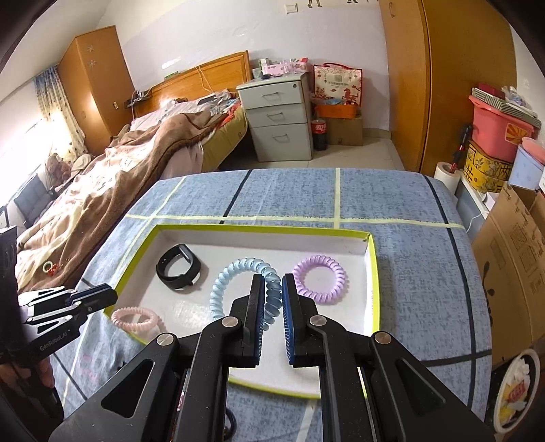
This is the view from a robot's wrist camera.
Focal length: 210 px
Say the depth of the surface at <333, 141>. 142.0 centimeters.
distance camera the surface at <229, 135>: 111.8 centimeters.
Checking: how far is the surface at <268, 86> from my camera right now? 101.7 centimeters.
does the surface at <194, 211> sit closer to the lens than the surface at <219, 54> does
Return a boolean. True
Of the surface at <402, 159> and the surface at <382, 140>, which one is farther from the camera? The surface at <382, 140>.
